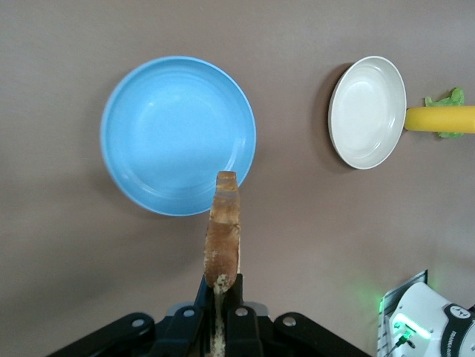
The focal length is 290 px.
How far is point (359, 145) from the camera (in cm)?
55.3
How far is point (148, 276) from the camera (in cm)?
40.6
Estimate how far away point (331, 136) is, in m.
0.494
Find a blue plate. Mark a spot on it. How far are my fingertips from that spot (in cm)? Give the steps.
Where the fingertips would meet: at (221, 290), depth ~ 16.4 cm
Blue plate: at (179, 126), depth ~ 37.7 cm
Ahead = object depth - fingertip depth = 37.7 - 16.4 = 21.3 cm
Right of the fingertips ~ -6.9 cm
Down from the fingertips ~ -13.5 cm
Distance = sqrt(ahead**2 + right**2 + down**2) = sqrt(21.3**2 + (-6.9)**2 + (-13.5)**2) = 26.1 cm
